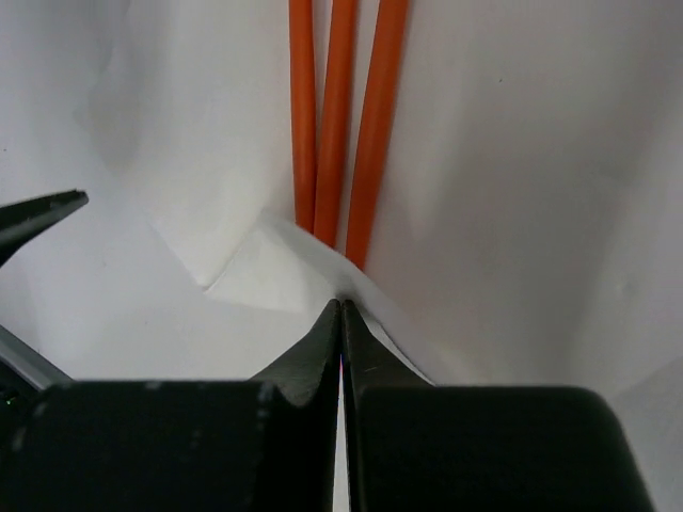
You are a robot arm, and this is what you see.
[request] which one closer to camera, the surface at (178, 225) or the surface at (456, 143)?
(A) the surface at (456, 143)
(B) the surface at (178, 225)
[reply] A
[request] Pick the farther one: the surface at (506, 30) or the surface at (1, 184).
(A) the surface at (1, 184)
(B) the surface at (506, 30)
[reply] A
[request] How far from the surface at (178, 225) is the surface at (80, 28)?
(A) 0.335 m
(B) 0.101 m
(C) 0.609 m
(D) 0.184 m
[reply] B
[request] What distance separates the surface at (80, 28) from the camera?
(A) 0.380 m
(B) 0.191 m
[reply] B
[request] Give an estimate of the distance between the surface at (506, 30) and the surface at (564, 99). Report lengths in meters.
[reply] 0.023 m.
